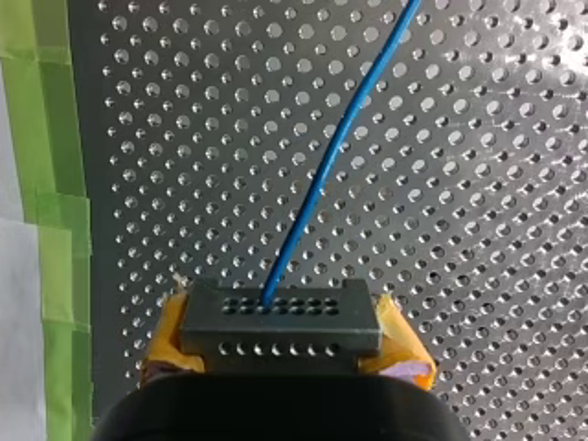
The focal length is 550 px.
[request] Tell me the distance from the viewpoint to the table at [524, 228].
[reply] Approximately 38.1 centimetres.
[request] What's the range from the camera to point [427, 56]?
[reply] Approximately 34.9 centimetres.
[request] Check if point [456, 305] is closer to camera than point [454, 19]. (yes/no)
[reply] No.
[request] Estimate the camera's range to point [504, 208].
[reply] Approximately 37.7 centimetres.
